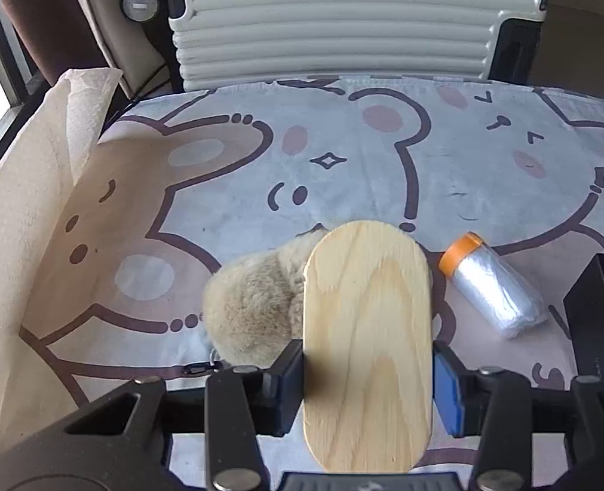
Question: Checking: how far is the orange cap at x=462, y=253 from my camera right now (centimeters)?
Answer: 33.2 cm

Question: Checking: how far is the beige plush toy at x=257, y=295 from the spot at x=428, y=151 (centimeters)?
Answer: 27.6 cm

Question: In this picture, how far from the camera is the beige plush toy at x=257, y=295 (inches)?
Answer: 11.3 in

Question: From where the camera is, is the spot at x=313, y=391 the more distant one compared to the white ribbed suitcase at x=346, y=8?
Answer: No

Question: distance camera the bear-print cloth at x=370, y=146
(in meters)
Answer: 0.474 m

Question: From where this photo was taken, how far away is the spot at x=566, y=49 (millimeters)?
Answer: 959 mm

